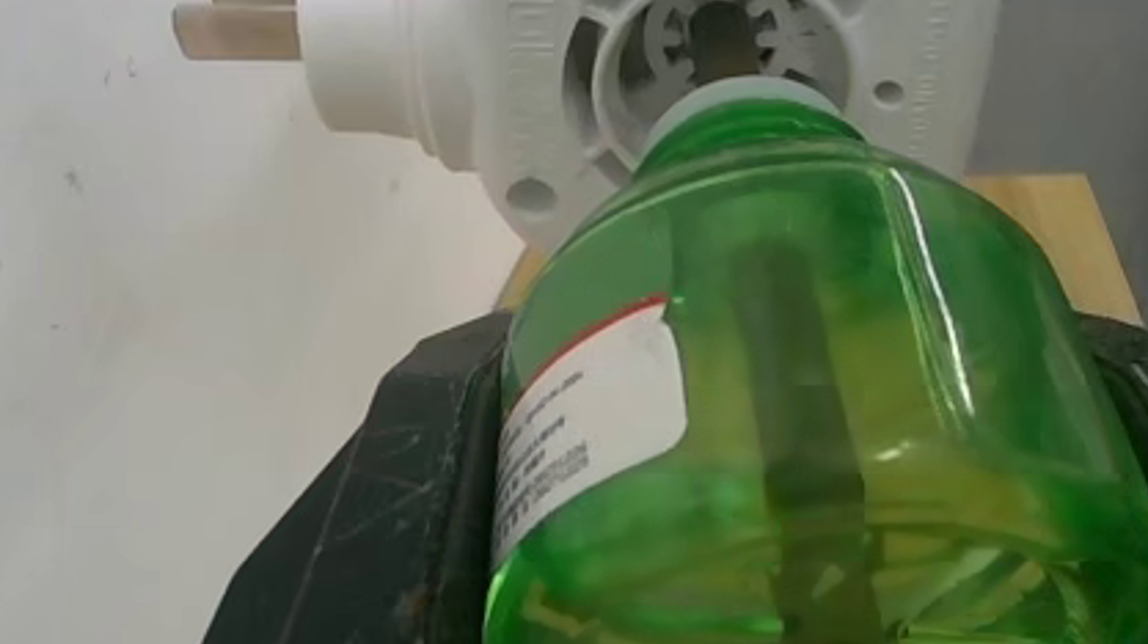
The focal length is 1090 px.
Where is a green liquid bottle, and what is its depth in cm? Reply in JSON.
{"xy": [827, 535], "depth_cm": 5.9}
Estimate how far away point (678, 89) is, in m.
0.12
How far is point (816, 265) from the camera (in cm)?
6.7
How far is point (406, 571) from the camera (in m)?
0.06
